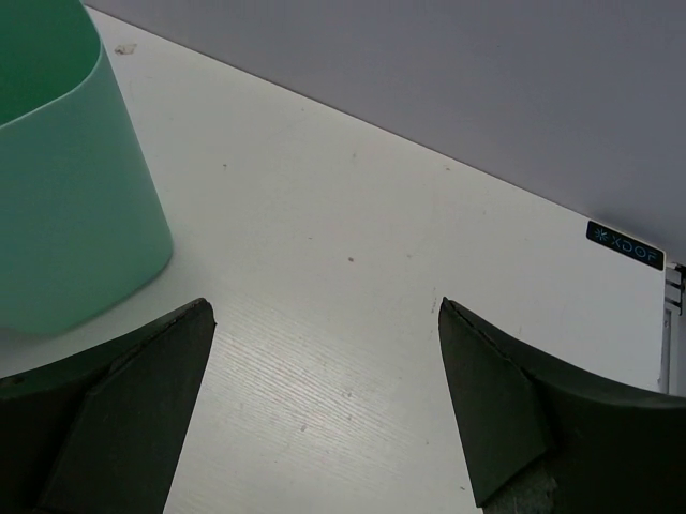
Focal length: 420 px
Prompt: Estimate depth: the small XDOF label at (625, 247). Use inches.
Response: 22.3

Prompt: what depth is the bin at (64, 182) at
Use inches.
Response: 10.8

Prompt: Give me the range from the camera to the spot at pixel (657, 244). Use inches.
Response: 22.4

